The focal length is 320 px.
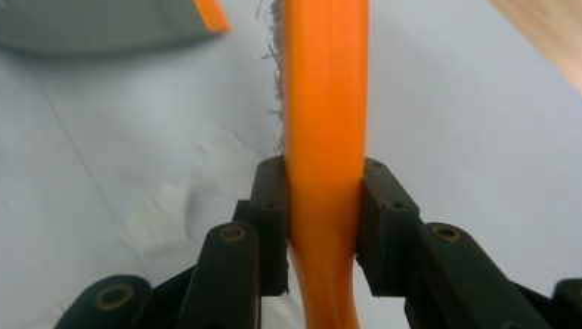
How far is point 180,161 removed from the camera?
20.1cm

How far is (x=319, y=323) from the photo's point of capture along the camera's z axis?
9.7 cm

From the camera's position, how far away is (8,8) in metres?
0.219

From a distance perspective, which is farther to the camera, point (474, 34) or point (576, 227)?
point (474, 34)

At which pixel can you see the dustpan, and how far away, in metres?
(89, 18), 0.223 metres

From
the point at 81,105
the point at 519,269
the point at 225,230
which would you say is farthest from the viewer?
the point at 81,105

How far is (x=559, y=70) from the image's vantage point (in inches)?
8.80

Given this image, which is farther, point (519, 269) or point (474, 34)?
point (474, 34)

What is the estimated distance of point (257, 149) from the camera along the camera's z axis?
0.204 metres

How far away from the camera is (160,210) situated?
19.4 centimetres

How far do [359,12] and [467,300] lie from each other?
0.224ft

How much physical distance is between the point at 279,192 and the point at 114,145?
16.3 centimetres

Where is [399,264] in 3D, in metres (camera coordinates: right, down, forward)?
(0.026, 0.024, 0.077)

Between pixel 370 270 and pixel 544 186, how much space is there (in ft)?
0.603

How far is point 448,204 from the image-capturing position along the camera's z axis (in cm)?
19.7

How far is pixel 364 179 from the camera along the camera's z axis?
91mm

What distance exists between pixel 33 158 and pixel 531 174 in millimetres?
315

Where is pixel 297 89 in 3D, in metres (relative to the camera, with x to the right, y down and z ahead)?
(0.002, -0.020, 0.085)
